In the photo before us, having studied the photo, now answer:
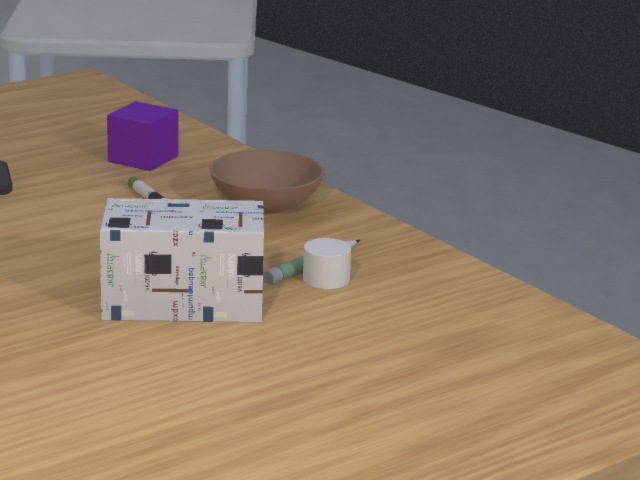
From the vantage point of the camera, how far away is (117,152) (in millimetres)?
1584

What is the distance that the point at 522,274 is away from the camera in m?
3.187

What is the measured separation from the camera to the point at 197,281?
1264 mm

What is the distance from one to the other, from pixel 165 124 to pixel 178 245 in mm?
348

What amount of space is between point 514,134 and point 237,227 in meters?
2.745

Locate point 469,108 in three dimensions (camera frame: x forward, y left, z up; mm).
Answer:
(4115, -364, 320)

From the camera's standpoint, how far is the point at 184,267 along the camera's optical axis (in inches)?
49.58

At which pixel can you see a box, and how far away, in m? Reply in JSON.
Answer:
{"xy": [182, 260], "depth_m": 1.257}

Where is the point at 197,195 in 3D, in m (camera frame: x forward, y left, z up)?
(1.522, 0.110, 0.040)

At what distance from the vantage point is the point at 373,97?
4171mm

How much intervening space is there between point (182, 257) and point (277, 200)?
0.219 m

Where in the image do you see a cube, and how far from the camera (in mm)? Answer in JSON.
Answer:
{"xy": [142, 135], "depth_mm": 1565}

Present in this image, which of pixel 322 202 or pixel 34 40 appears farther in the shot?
pixel 34 40

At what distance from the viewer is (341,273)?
4.396ft

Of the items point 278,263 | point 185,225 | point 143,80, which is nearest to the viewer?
point 185,225

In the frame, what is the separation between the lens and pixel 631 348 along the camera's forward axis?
126.0 centimetres

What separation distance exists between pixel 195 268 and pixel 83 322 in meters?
0.095

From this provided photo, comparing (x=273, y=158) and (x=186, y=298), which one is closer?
(x=186, y=298)

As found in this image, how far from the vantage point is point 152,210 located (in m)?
1.285
